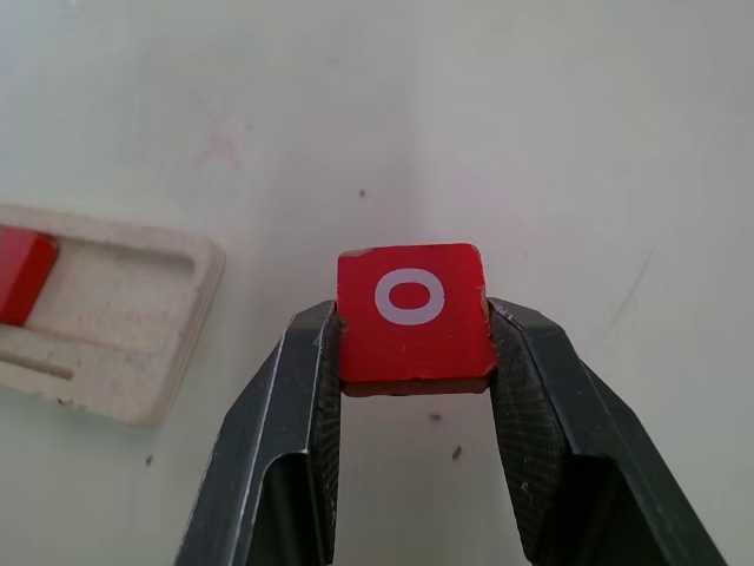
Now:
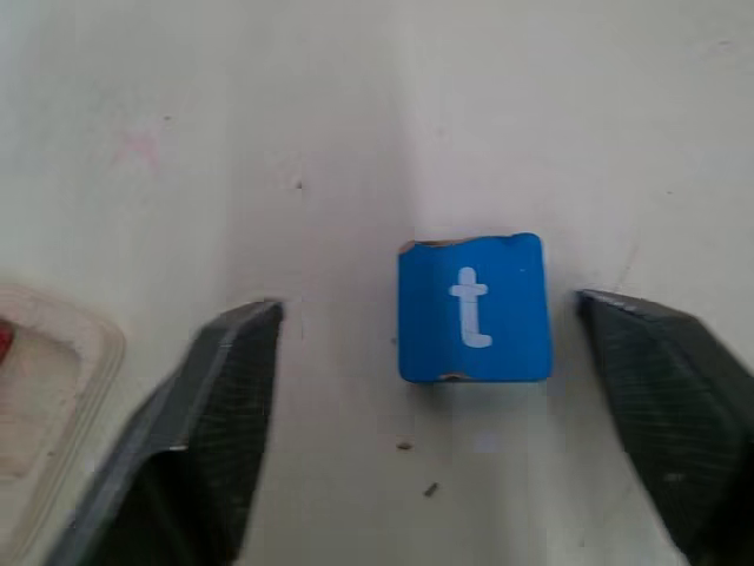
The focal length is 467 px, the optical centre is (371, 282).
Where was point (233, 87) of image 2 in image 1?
[339, 111]
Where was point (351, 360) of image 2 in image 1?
hidden
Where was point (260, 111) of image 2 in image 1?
[361, 132]
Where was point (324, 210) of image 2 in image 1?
[412, 217]
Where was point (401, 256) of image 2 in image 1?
moved
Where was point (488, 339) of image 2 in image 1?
moved
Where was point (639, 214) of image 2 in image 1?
[688, 237]
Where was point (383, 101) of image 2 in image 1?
[467, 130]
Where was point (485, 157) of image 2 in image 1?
[554, 182]
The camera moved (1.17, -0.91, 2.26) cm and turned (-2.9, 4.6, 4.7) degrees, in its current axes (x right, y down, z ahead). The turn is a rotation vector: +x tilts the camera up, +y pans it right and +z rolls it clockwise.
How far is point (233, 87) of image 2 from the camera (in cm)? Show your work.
Match in image 1: (339, 111)
Lens distortion: small
With the camera's turn undone = (339, 111) rotated by (2.9, -4.6, -4.7) degrees = (285, 87)
Parallax in x = 285 - 233 = 52 px
Pixels from centre = 285 - 371 = -86 px
Depth = (focal length * move right - pixels from centre * move ahead) / parallax = (467 * 1.17 - (-86) * 2.26) / 52 = (546.39 - (-194.36)) / 52 = 740.75 / 52 = 14.2 cm
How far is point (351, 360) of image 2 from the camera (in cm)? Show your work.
Match in image 1: hidden, so can't triangulate
Depth ≈ 10.8 cm
